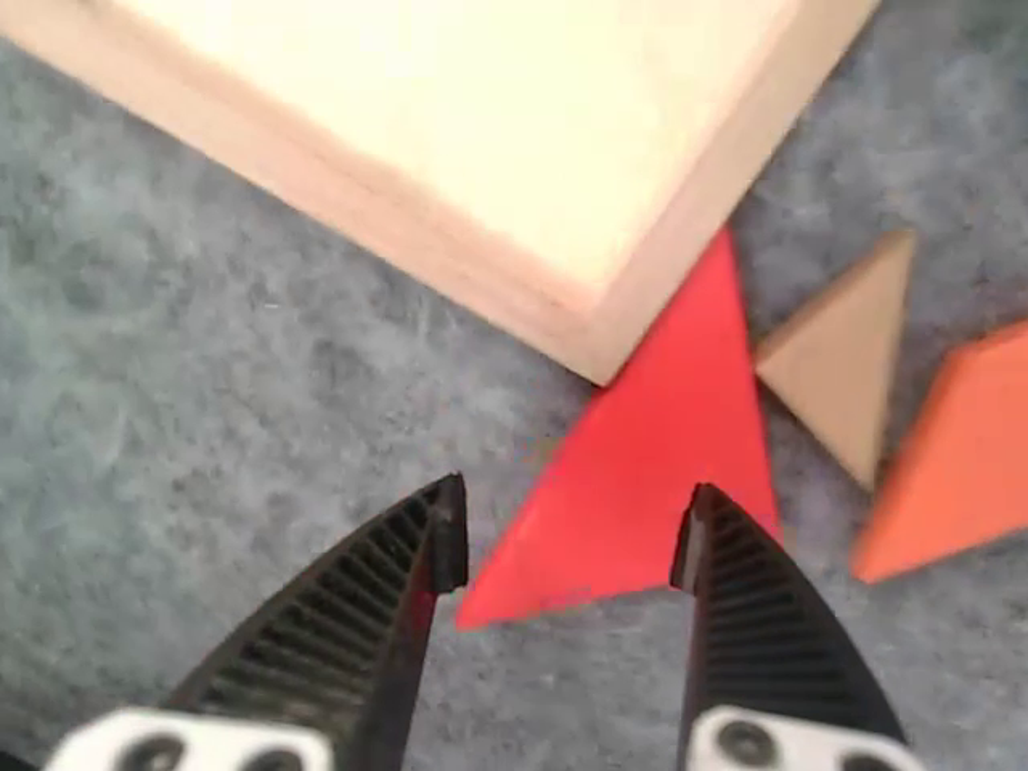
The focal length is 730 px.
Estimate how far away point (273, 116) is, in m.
0.123
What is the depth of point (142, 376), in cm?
14.5
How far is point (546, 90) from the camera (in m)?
0.123
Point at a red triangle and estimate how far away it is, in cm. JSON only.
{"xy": [641, 465], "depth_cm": 14.5}
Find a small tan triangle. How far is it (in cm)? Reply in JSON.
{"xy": [836, 355], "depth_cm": 13.7}
